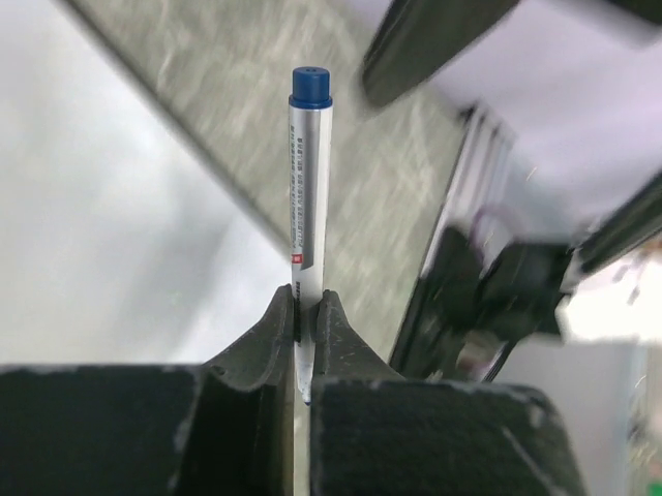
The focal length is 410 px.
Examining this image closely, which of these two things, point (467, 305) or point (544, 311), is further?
point (467, 305)

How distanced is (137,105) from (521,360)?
524 millimetres

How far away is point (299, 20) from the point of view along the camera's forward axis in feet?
1.381

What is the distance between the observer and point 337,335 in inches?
3.87

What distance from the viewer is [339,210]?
40.8cm

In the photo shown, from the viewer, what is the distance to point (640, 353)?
0.711 m

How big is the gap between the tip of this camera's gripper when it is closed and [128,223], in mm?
95

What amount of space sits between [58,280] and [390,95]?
14.4 centimetres

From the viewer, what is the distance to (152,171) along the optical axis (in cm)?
18.8

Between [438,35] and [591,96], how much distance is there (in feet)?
1.654

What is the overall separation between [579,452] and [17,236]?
0.685m

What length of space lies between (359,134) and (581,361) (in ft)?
1.581

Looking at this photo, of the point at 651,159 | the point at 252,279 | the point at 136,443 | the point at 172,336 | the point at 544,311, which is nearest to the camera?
the point at 136,443

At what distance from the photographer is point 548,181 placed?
62.8 centimetres

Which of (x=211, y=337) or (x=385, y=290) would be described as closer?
(x=211, y=337)

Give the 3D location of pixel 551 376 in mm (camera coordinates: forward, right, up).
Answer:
(553, 306, -174)

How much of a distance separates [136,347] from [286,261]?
0.411 ft

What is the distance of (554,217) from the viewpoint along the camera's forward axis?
62.8cm

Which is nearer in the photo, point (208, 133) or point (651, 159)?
point (208, 133)

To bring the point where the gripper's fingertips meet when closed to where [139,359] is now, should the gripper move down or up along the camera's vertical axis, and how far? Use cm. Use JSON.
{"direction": "down", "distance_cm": 3.6}

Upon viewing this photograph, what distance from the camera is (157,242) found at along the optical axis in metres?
0.197

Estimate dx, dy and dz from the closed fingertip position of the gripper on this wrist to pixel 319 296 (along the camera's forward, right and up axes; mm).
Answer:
(-23, 3, 3)

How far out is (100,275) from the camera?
0.174 meters

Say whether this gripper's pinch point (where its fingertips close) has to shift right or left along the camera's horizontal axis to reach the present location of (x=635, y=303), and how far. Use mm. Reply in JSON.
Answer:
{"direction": "right", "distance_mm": 228}

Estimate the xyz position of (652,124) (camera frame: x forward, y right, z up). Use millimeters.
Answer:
(491, 396, 155)

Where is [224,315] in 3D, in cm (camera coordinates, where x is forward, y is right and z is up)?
(24.8, -6.4, -4.0)

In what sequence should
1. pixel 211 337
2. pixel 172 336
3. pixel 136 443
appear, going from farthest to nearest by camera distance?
pixel 211 337, pixel 172 336, pixel 136 443
